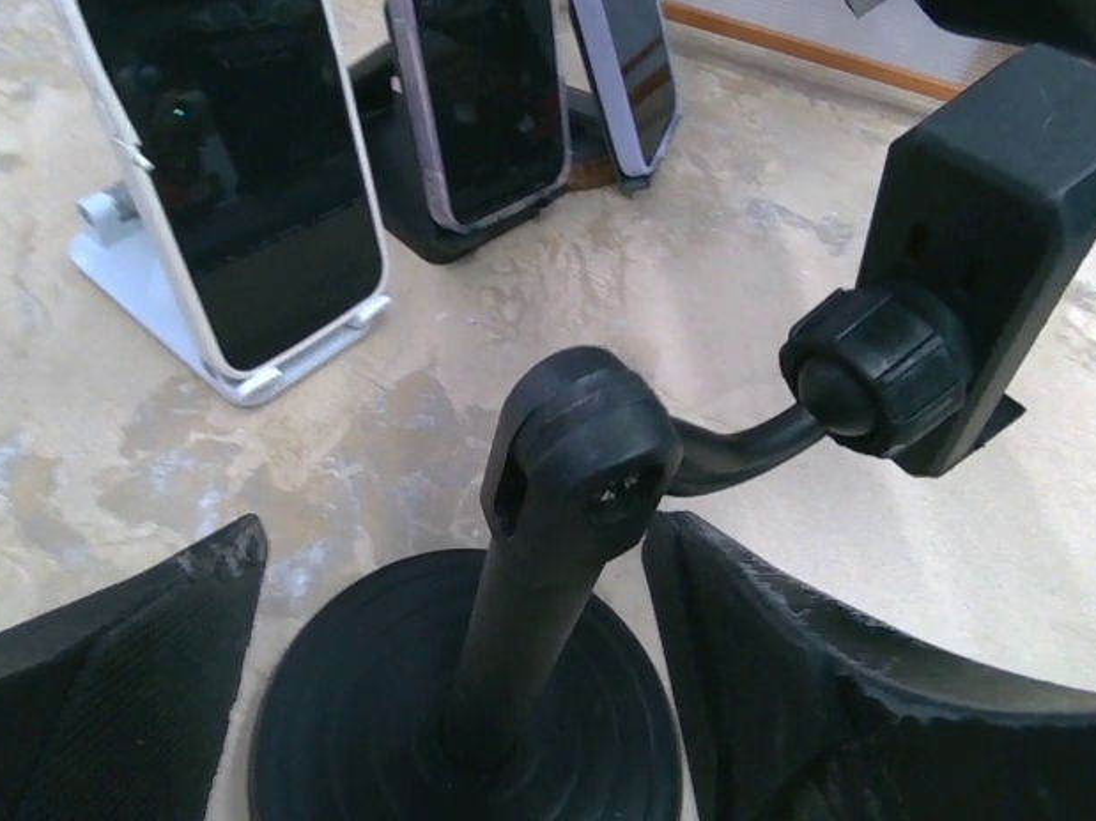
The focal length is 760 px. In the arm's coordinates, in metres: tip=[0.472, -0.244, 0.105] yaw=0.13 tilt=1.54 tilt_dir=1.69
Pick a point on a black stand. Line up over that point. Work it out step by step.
Black stand: pixel (464, 705)
Going straight down, the gripper lands at: (455, 676)
Gap right in the image ~ 0.001 m
Gap up in the image ~ -0.020 m
Image right, in the arm's axes = (cos(yaw), sin(yaw)) = (cos(0.13), sin(0.13)) = (0.992, 0.130)
Image up, in the arm's axes = (-sin(yaw), cos(yaw)) = (-0.130, 0.992)
Move = gap right * image right + gap up * image up = 0.001 * (0.992, 0.130) + (-0.020) * (-0.130, 0.992) = (0.004, -0.020) m
Target = tip + move = (0.472, -0.244) + (0.004, -0.020) = (0.476, -0.264) m
Length of the move = sqrt(0.004**2 + (-0.020)**2) = 0.02040 m
Lined up before the move (within 0.02 m)? 0.02040 >= 0.02, so no
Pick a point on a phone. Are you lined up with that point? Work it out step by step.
Phone: pixel (470, 16)
Going straight down, the gripper lands at: (455, 676)
Gap right in the image ~ -0.007 m
Gap up in the image ~ 0.209 m
Image right, in the arm's axes = (cos(yaw), sin(yaw)) = (cos(0.13), sin(0.13)) = (0.992, 0.130)
Image up, in the arm's axes = (-sin(yaw), cos(yaw)) = (-0.130, 0.992)
Move = gap right * image right + gap up * image up = -0.007 * (0.992, 0.130) + 0.209 * (-0.130, 0.992) = (-0.034, 0.206) m
Target = tip + move = (0.472, -0.244) + (-0.034, 0.206) = (0.438, -0.038) m
Length of the move = sqrt((-0.034)**2 + 0.206**2) = 0.209 m
Lined up (within 0.02 m)? 0.209 >= 0.02, so no
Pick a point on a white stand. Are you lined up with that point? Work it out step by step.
White stand: pixel (115, 259)
Going straight down, the gripper lands at: (455, 676)
Gap right in the image ~ -0.135 m
Gap up in the image ~ 0.153 m
Image right, in the arm's axes = (cos(yaw), sin(yaw)) = (cos(0.13), sin(0.13)) = (0.992, 0.130)
Image up, in the arm's axes = (-sin(yaw), cos(yaw)) = (-0.130, 0.992)
Move = gap right * image right + gap up * image up = -0.135 * (0.992, 0.130) + 0.153 * (-0.130, 0.992) = (-0.154, 0.134) m
Target = tip + move = (0.472, -0.244) + (-0.154, 0.134) = (0.318, -0.110) m
Length of the move = sqrt((-0.154)**2 + 0.134**2) = 0.204 m
Lined up (within 0.02 m)? 0.204 >= 0.02, so no
